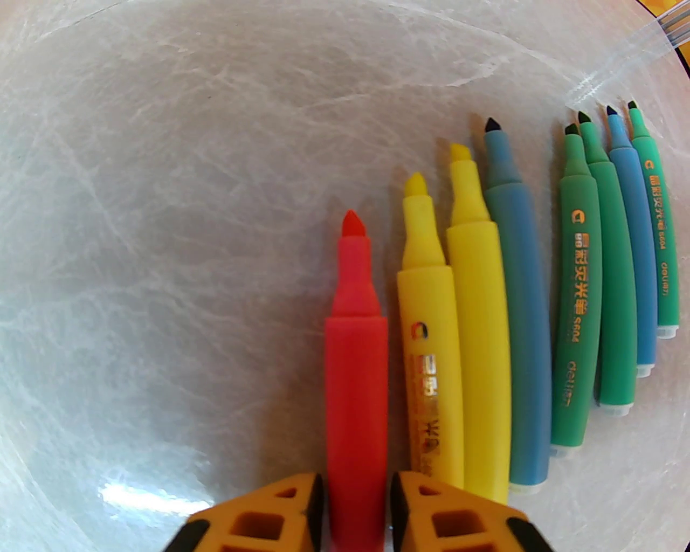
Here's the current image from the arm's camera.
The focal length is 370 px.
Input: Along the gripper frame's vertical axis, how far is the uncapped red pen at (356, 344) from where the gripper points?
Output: up 39 millimeters
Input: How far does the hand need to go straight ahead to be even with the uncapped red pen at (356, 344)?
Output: 8 millimeters
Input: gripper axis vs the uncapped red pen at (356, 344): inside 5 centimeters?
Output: yes
